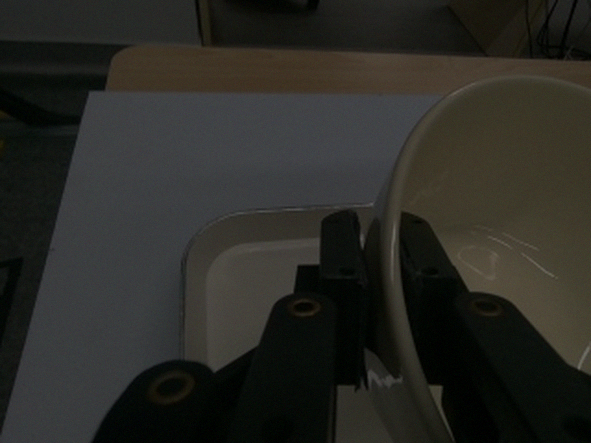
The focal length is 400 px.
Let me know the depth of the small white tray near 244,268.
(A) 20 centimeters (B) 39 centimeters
(A) 20 centimeters
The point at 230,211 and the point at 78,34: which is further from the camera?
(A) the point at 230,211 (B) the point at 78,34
(B) the point at 78,34
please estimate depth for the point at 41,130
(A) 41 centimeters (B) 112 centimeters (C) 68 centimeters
(B) 112 centimeters
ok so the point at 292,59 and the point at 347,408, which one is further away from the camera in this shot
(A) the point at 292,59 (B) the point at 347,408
(A) the point at 292,59
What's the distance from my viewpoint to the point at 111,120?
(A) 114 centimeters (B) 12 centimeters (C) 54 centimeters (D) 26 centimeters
(D) 26 centimeters
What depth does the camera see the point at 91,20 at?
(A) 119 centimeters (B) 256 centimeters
(A) 119 centimeters
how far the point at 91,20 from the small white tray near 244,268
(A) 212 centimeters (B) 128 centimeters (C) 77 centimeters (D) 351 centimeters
(B) 128 centimeters
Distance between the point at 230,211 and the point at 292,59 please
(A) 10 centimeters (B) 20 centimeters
(B) 20 centimeters
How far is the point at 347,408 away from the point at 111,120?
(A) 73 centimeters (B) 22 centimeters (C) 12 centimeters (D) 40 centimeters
(B) 22 centimeters
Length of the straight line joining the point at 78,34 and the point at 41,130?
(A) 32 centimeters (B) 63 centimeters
(A) 32 centimeters
